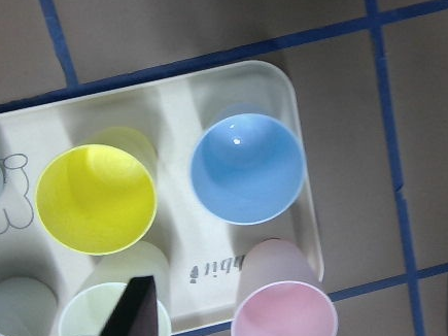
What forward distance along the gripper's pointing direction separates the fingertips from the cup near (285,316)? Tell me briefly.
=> The cup near (285,316): 0.186 metres.
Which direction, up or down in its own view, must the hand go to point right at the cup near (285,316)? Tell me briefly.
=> In the picture, down.
